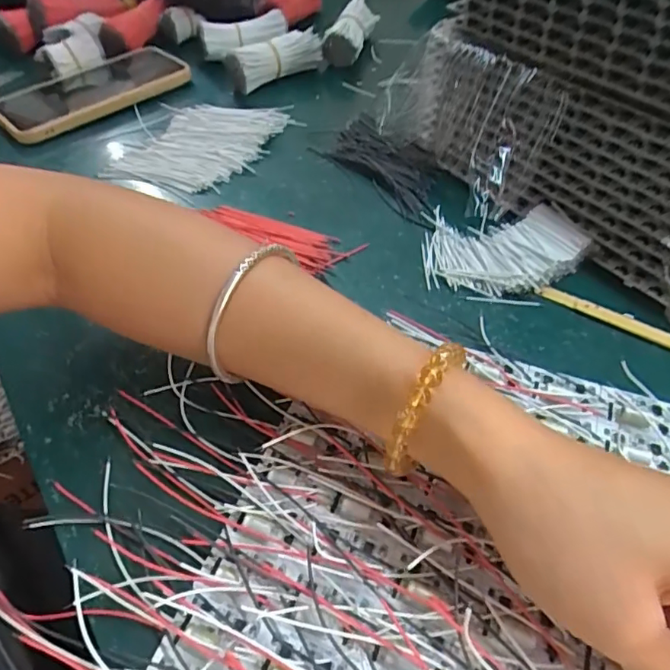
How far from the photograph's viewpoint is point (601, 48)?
304 millimetres

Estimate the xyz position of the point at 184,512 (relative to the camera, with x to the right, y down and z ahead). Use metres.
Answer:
(-0.062, 0.074, 0.223)

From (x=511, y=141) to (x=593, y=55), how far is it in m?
0.062

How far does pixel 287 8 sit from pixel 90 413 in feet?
1.619

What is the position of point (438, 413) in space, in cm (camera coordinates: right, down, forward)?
(3.5, 2.6, 18.0)

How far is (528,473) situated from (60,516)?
19.1cm

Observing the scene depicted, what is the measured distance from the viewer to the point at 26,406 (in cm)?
27.1

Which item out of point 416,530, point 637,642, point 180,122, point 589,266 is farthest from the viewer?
point 180,122

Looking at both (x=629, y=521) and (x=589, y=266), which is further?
(x=589, y=266)

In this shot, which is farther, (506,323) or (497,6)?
(497,6)

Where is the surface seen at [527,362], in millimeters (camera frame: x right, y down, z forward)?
(100, 14, 279)

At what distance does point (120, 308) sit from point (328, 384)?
0.100m

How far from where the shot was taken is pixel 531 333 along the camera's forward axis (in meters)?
0.293

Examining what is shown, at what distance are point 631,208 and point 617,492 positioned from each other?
8.33 inches

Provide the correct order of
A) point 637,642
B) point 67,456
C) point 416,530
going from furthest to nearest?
point 67,456 → point 416,530 → point 637,642

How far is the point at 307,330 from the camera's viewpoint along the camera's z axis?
7.85 inches

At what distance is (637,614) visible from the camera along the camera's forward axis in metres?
0.143

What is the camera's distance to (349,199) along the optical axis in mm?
380

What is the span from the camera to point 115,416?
0.257 meters

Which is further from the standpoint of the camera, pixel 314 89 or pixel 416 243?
pixel 314 89

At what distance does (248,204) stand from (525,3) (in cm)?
21.6

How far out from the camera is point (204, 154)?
418 mm

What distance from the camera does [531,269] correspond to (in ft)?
1.016
